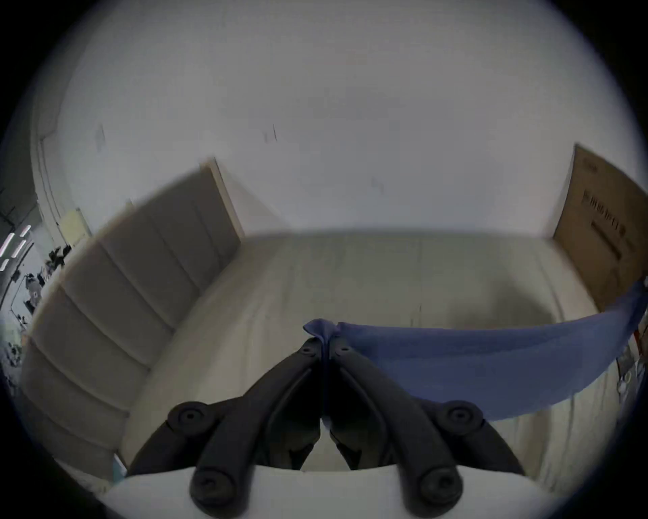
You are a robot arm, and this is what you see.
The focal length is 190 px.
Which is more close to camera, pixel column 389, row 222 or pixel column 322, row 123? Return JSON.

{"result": "pixel column 322, row 123"}

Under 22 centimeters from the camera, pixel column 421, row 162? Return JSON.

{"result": false}

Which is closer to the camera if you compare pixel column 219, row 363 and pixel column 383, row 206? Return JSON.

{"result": "pixel column 219, row 363"}

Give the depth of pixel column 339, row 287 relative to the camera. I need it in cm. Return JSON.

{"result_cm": 45.6}

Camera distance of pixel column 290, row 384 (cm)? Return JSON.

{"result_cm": 6.7}

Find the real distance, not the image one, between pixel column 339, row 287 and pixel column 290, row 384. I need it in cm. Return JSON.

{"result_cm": 39.2}

